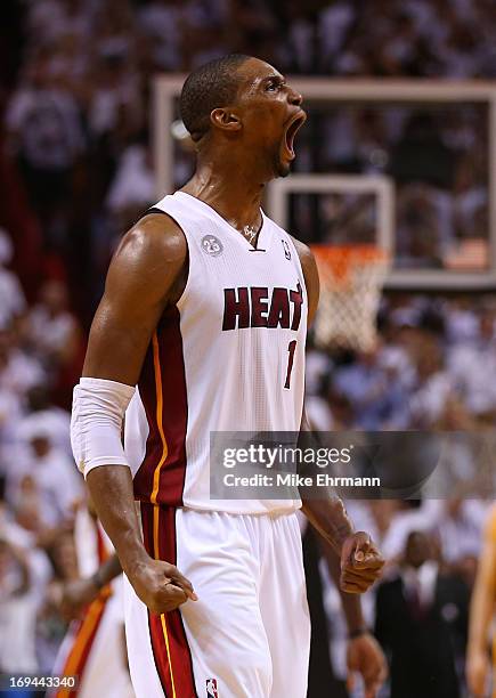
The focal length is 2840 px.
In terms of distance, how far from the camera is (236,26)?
2781cm

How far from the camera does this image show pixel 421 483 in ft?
28.7

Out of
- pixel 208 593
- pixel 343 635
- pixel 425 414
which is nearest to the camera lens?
pixel 208 593

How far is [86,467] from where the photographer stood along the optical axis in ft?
22.6

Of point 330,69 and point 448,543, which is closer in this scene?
point 448,543

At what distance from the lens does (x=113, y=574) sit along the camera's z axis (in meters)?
10.5

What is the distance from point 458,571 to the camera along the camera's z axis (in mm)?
17109

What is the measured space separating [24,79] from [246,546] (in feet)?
74.9

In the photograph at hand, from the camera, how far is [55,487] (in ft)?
70.4

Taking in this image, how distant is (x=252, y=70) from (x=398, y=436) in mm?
1962

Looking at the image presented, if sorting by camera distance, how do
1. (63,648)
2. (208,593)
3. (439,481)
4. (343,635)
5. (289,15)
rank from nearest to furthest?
(208,593) < (439,481) < (63,648) < (343,635) < (289,15)

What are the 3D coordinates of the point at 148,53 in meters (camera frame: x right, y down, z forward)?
(-1.01, -3.00, 28.77)

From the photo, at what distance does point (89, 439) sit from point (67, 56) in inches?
878

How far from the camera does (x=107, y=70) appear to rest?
28750 millimetres

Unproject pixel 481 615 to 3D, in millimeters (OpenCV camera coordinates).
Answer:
(1012, 1152, 12281)

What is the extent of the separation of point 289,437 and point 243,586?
73 cm

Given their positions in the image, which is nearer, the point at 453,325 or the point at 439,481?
the point at 439,481

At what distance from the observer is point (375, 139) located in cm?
1937

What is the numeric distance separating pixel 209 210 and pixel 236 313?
38 cm

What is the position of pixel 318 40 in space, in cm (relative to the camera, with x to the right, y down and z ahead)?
(66, -289, 2658)

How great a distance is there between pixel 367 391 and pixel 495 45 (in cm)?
509

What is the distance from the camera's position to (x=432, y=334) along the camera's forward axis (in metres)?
24.8

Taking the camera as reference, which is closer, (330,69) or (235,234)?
(235,234)
